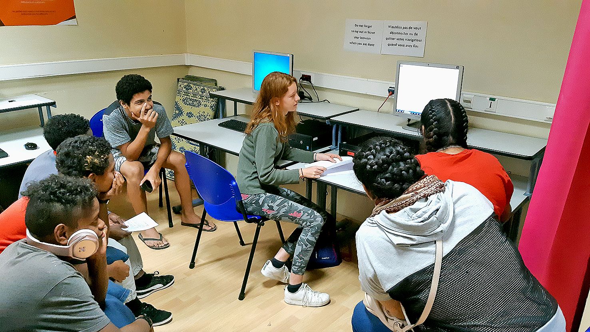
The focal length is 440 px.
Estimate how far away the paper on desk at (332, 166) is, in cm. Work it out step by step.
Endpoints: (306, 167), (352, 161)
Physical size ≈ 26.0 cm
Apparent size = √((352 - 306)² + (167 - 161)²) = 46 px
Depth = focal length · physical size / apparent size = 440 · 26.0 / 46 = 248.7 cm
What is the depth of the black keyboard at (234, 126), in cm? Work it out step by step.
Endpoints: (218, 124), (245, 131)
Physical size ≈ 21.0 cm
Apparent size = √((245 - 218)² + (131 - 124)²) = 28 px
Depth = focal length · physical size / apparent size = 440 · 21.0 / 28 = 330.0 cm
